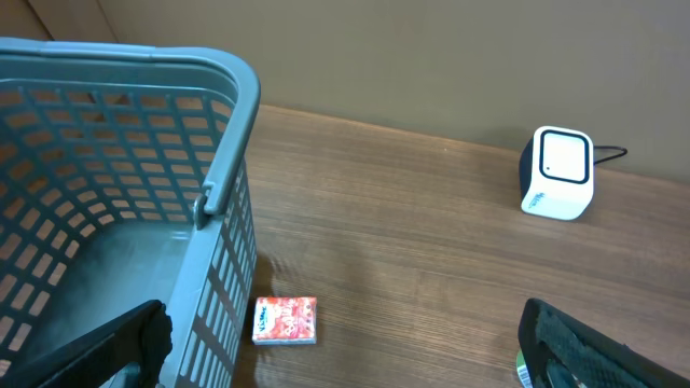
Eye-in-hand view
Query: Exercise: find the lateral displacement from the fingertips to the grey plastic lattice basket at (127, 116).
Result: Left: 224 millimeters
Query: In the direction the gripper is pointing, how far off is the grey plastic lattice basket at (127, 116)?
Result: ~283 millimeters
